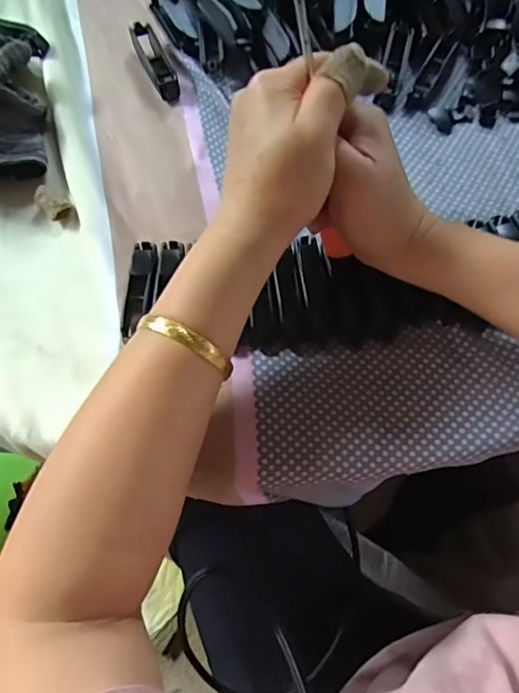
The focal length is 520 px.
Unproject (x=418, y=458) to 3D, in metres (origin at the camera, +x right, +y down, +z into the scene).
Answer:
(0.093, 0.065, 0.302)

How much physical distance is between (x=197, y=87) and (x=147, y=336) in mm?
256

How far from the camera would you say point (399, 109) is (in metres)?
0.400

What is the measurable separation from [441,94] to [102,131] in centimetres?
26.3

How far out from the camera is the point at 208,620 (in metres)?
0.407

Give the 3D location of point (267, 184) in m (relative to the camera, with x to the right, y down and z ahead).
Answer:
(0.004, -0.076, 0.243)

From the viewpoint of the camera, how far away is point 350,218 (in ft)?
0.873

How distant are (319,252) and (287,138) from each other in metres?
0.106

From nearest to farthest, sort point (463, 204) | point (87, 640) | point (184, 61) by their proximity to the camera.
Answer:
point (87, 640), point (463, 204), point (184, 61)

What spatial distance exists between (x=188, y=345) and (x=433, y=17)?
352 mm

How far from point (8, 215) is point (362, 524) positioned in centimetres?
52.4

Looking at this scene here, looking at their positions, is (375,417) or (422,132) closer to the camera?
(375,417)

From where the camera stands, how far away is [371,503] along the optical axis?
65.3cm

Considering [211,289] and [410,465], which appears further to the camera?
[410,465]

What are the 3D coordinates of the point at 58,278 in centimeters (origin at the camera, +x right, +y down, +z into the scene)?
(-13.7, -4.6, 35.1)

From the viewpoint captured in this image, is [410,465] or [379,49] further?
[379,49]

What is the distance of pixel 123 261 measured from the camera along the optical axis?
1.147 feet

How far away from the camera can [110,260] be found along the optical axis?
0.351 metres

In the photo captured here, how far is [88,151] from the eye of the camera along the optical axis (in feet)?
1.241

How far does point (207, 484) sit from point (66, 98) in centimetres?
30.8

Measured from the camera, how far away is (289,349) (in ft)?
1.071

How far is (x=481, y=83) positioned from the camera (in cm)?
40.1

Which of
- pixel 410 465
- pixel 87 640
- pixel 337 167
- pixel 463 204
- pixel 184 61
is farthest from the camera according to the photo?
pixel 184 61
